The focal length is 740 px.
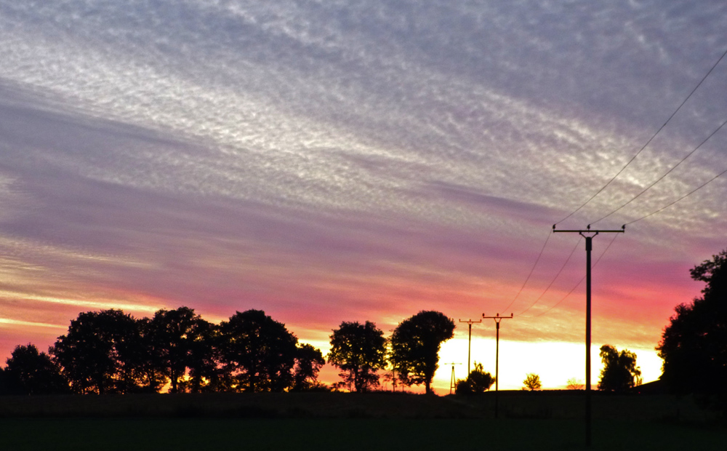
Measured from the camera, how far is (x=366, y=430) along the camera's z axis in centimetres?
6388

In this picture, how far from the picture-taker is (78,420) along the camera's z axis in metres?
79.2

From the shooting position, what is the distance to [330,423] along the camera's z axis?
7519cm

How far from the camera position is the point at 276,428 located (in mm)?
67750

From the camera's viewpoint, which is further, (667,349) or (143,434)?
(667,349)

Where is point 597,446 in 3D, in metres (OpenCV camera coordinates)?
(15.23, 14.42, 47.91)

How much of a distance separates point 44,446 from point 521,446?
99.9ft

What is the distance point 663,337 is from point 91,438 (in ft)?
182

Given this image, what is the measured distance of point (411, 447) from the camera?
47344 millimetres

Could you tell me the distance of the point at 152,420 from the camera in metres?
78.8

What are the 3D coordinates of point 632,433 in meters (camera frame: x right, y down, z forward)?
(22.68, 17.59, 62.09)

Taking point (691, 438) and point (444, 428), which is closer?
point (691, 438)

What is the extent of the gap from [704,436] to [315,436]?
3185cm

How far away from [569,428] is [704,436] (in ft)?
41.5

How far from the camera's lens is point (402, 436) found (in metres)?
57.5

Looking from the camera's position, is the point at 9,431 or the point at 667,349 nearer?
the point at 9,431

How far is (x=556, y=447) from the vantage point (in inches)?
1845

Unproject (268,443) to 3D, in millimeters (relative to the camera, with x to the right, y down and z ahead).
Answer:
(-6474, 14859, 50188)

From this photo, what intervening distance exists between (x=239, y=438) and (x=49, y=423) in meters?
28.5

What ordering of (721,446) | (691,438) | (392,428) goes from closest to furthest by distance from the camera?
(721,446), (691,438), (392,428)

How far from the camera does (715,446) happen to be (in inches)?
1895

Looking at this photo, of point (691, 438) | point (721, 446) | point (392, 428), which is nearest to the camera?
point (721, 446)

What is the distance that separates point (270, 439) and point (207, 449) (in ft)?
28.8
